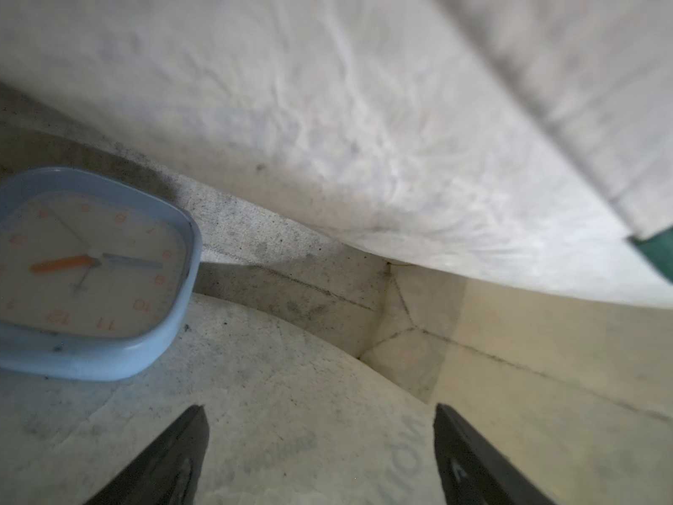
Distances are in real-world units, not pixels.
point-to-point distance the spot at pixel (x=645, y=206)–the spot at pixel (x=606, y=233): 1 cm.
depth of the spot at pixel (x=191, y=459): 8 cm.
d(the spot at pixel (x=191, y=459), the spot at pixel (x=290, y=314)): 17 cm.
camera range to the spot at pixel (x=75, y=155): 17 cm.
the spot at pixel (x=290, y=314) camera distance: 25 cm.
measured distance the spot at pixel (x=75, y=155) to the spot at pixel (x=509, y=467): 25 cm.
